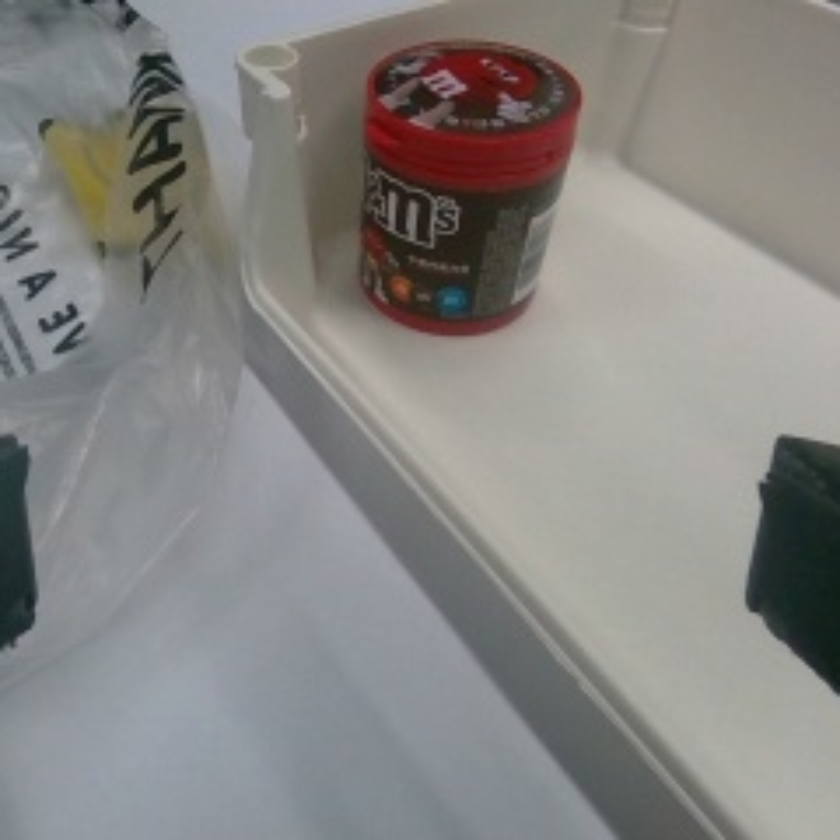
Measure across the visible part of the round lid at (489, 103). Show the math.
Physical span: about 6.0 cm
Endpoints: (369, 103), (579, 103)
Span in the image = 579 - 369 = 210 px
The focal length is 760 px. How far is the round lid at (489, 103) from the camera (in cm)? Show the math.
Depth = focal length * physical span / span in the image = 760 * 6.0 / 210 = 21.7 cm
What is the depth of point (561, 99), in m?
0.22
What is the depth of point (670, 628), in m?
0.19
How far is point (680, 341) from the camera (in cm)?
26.2
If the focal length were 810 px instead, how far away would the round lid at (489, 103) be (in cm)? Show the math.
Depth = focal length * physical span / span in the image = 810 * 6.0 / 210 = 23.1 cm
